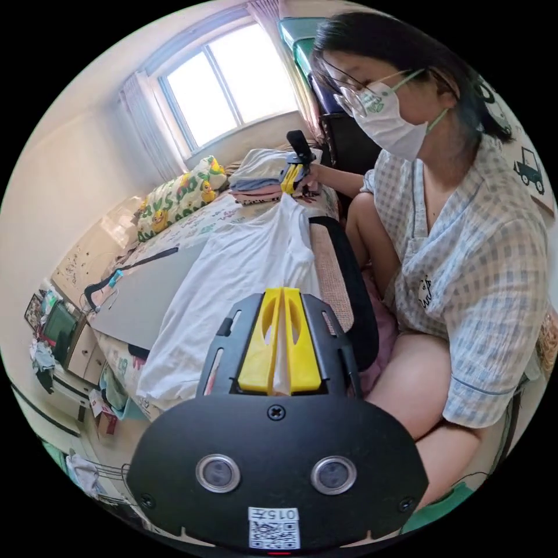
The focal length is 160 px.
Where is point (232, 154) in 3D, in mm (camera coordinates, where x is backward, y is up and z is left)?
(-1628, 1625, 609)

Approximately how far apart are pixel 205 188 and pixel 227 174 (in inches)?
16.77

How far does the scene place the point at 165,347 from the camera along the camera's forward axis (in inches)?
12.26

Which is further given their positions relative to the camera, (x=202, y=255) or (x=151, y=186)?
(x=151, y=186)

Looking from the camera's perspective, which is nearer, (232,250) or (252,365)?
(252,365)

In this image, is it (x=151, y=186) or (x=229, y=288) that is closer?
(x=229, y=288)

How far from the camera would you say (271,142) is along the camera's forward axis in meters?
1.469

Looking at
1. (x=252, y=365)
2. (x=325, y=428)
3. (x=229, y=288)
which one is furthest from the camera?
(x=229, y=288)

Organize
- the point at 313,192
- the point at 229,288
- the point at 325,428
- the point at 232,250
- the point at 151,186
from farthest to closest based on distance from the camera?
the point at 151,186, the point at 313,192, the point at 232,250, the point at 229,288, the point at 325,428

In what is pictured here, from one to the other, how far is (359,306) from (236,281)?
0.276 metres

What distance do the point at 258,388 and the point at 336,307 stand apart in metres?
0.258

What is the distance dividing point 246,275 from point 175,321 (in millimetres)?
219

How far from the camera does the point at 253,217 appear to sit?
0.687 m

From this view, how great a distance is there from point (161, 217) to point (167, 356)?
5.500ft

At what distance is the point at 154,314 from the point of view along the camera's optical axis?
0.426 metres

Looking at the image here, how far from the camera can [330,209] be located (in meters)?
0.712

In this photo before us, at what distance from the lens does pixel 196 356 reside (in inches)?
10.69

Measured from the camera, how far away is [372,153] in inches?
33.97

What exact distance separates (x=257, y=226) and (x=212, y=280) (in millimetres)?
255

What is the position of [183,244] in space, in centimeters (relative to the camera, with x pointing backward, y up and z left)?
(-80.7, 22.2, 54.4)

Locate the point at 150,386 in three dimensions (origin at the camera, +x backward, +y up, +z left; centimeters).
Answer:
(-24.8, -22.8, 28.9)

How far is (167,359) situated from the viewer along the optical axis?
0.287 metres

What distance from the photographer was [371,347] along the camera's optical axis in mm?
238
